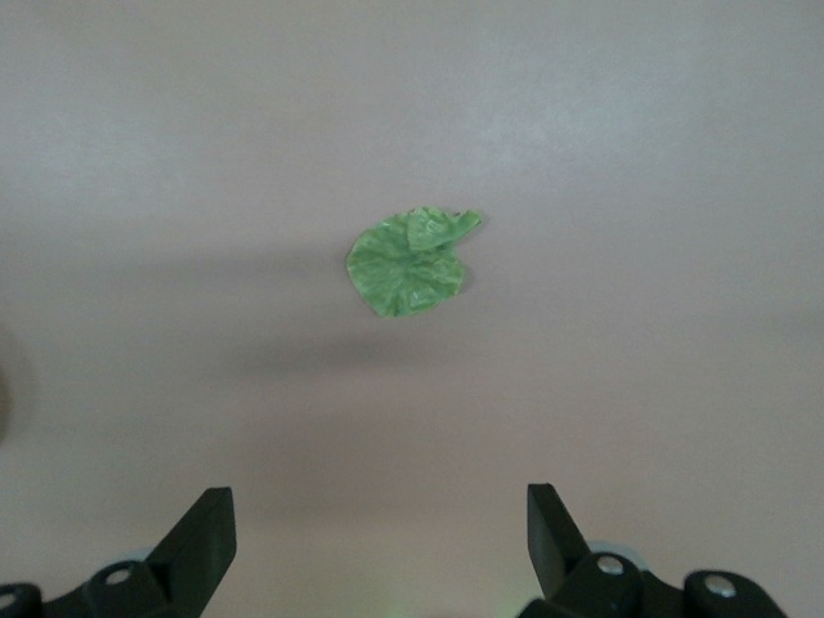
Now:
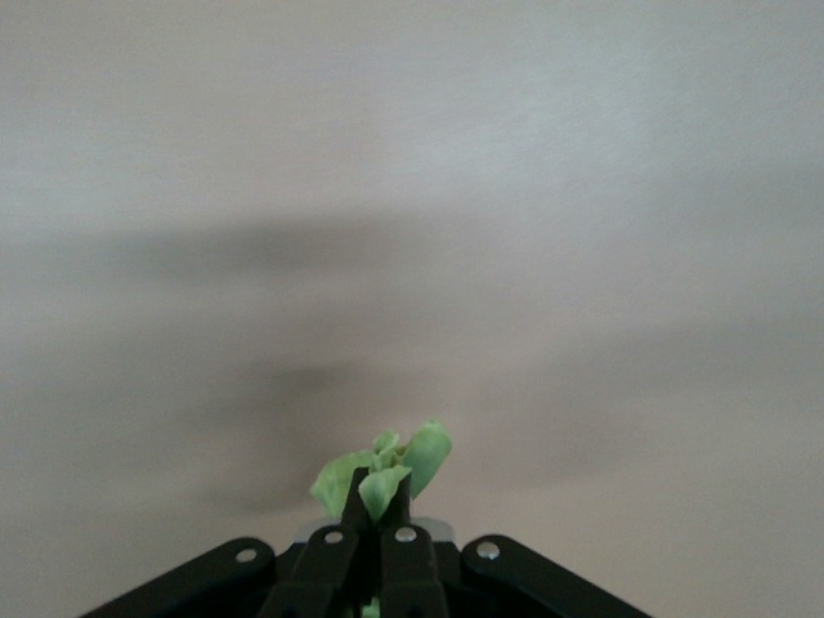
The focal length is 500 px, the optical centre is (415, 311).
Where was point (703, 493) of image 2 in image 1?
[529, 343]
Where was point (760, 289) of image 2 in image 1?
[555, 213]
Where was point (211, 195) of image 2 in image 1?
[241, 149]
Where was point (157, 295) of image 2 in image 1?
[210, 206]
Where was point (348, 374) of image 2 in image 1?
[314, 256]
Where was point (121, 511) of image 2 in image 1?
[183, 337]
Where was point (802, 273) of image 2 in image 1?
[580, 204]
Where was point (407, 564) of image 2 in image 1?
on the gripper
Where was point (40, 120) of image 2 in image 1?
[153, 106]
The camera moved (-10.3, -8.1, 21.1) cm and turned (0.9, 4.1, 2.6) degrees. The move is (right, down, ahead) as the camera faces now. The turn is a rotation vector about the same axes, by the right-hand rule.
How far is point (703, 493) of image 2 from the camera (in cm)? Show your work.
Same point in image 1: (529, 343)
Lens distortion: small
With the camera's turn undone = (529, 343) rotated by (-0.9, -4.1, -2.6) degrees = (493, 346)
Parallax in x = 493 - 703 = -210 px
Pixels from centre = 493 - 415 = 78 px
Depth = (focal length * move right - pixels from centre * move ahead) / parallax = (500 * (-10.3) - 78 * 21.1) / (-210) = (-5150 - 1645.8) / (-210) = -6795.8 / (-210) = 32.4 cm
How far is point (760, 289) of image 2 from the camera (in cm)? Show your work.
Same point in image 1: (555, 213)
Lens distortion: small
With the camera's turn undone = (555, 213) rotated by (-0.9, -4.1, -2.6) degrees = (512, 217)
Parallax in x = 512 - 760 = -248 px
Pixels from centre = 512 - 415 = 97 px
Depth = (focal length * move right - pixels from centre * move ahead) / parallax = (500 * (-10.3) - 97 * 21.1) / (-248) = (-5150 - 2046.7) / (-248) = -7196.7 / (-248) = 29.0 cm
